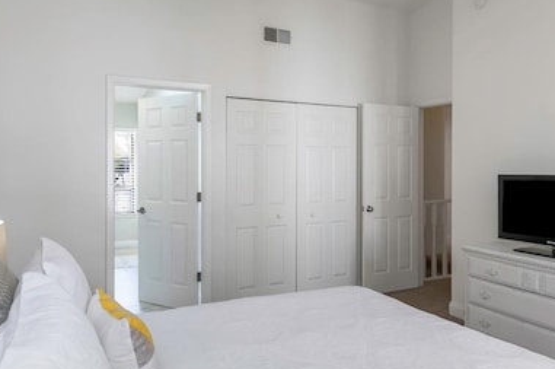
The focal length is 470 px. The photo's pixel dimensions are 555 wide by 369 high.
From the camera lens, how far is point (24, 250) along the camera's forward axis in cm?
339

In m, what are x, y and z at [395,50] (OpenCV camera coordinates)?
(1.26, -1.43, 4.94)

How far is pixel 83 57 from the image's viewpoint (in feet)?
11.7

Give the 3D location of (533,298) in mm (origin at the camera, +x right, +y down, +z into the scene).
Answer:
(1653, 731, 3020)

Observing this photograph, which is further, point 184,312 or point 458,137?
point 458,137

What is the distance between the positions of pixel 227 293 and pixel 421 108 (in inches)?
110

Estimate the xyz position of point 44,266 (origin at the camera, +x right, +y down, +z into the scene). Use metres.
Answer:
(-0.81, 0.28, 1.65)

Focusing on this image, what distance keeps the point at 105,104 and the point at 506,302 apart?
3.26m

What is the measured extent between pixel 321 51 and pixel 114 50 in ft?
6.35

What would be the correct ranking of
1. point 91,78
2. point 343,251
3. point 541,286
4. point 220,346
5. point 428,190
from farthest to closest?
point 428,190, point 343,251, point 91,78, point 541,286, point 220,346

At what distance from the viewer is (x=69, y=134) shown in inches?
139

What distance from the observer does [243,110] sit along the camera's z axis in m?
4.19

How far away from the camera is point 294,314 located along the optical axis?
7.47 feet

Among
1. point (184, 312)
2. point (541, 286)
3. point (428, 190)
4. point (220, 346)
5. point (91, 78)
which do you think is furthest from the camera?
point (428, 190)

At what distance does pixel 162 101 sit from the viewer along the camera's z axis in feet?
14.1

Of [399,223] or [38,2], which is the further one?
[399,223]

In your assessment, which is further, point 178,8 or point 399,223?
point 399,223

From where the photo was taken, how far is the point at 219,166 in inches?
161

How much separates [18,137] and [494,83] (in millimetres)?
3673

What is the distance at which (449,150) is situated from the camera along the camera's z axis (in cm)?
636

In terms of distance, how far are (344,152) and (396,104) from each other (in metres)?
0.85

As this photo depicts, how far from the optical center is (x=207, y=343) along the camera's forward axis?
1915 millimetres

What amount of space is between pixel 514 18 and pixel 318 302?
2.76 meters
